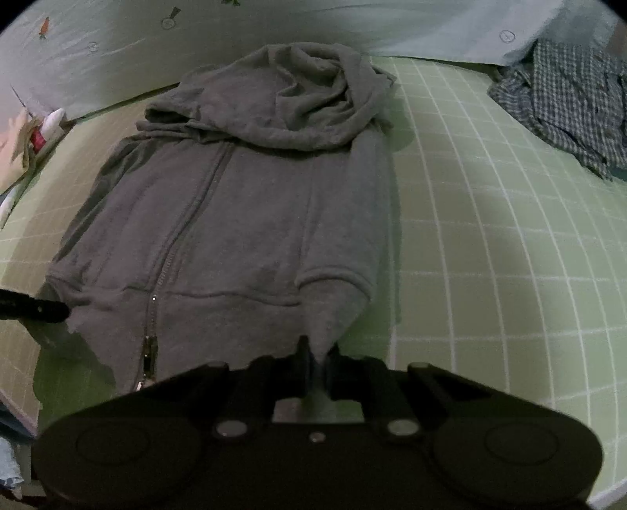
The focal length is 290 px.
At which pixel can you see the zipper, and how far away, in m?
[172, 258], 0.210 m

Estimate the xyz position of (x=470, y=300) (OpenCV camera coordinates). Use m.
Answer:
(0.103, 0.019, 0.178)

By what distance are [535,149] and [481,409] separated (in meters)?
0.36

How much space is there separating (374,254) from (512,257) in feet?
0.41

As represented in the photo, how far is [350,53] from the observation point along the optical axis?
0.877 ft

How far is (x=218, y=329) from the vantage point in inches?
6.51

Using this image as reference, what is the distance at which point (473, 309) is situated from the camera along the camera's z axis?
17.5 centimetres

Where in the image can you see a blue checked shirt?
[568, 93]

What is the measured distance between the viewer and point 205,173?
0.870 ft

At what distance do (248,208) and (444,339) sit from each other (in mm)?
180

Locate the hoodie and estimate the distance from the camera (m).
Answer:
[243,204], 0.237 m

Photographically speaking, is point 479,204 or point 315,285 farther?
point 479,204

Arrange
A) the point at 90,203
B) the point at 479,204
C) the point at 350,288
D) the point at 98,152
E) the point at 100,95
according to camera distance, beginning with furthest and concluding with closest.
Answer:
the point at 100,95 > the point at 98,152 > the point at 90,203 > the point at 479,204 > the point at 350,288

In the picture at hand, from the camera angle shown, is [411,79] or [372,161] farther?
[411,79]

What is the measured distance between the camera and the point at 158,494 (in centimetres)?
3.2

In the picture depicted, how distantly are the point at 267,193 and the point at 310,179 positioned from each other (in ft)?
0.13

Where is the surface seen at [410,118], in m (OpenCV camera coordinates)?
(0.108, -0.180, 0.297)

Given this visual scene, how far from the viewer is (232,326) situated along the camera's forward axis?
16.5 cm

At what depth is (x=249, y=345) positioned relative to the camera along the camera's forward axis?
0.520 feet

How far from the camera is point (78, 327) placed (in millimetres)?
166
